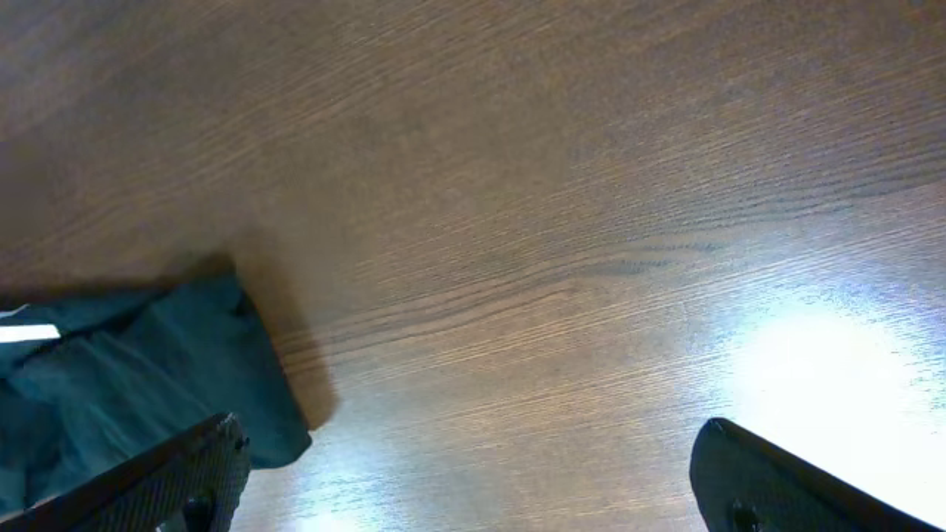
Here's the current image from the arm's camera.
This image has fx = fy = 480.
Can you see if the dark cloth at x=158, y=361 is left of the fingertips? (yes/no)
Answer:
Yes
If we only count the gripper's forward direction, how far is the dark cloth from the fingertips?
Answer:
23.3cm or so.
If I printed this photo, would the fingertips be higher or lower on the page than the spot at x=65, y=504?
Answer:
The fingertips are higher in the photo.
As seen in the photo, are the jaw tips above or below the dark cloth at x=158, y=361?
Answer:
The jaw tips appear below the dark cloth at x=158, y=361 in the photo.
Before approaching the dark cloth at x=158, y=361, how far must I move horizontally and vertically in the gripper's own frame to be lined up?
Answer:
Move 24.3cm left and 15.2cm down.
